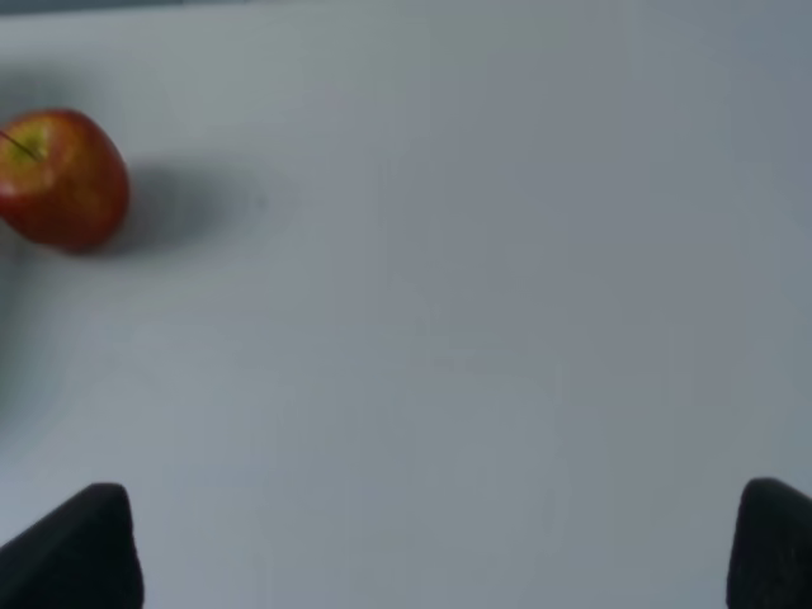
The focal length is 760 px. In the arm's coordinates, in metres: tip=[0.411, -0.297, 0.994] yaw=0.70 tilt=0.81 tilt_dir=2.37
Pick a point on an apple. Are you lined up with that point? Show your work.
Apple: pixel (62, 178)
Spot straight below the gripper: (471, 605)
Offset right in the picture ≈ -0.226 m
Offset up in the picture ≈ 0.233 m
Picture right, in the arm's axes = (cos(yaw), sin(yaw)) = (cos(0.70), sin(0.70)) = (0.765, 0.644)
Picture up, in the arm's axes = (-sin(yaw), cos(yaw)) = (-0.644, 0.765)
Move = offset right × picture right + offset up × picture up = -0.226 × (0.765, 0.644) + 0.233 × (-0.644, 0.765) = (-0.323, 0.033) m
Goal = tip + move = (0.411, -0.297) + (-0.323, 0.033) = (0.088, -0.264) m
Distance to move = √((-0.323)² + 0.033²) = 0.325 m
Lined up (within 0.02 m)? 0.325 ≥ 0.02, so no
